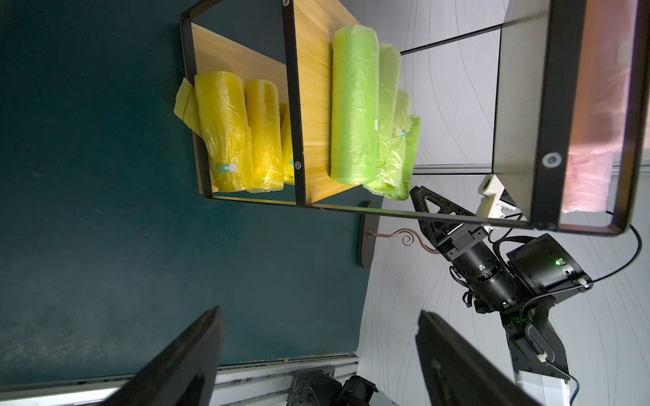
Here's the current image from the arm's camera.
[request] If the arm swaps the places of the yellow roll at (220, 86) and the green roll at (355, 60), which way does the green roll at (355, 60) travel in the image, right or left? Return JSON.
[reply] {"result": "left"}
[request] With the camera turned upside down around its lens axis, which side of the green roll at (355, 60) would the yellow roll at (220, 86) be on, left or right? Return JSON.
[reply] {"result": "right"}
